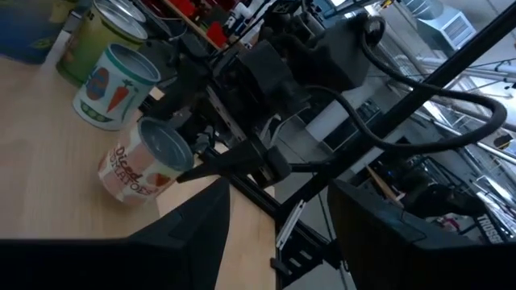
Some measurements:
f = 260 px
The distance separating the carrot-label can at (124, 76) from the fingertips is two hundred forty-eight millimetres.
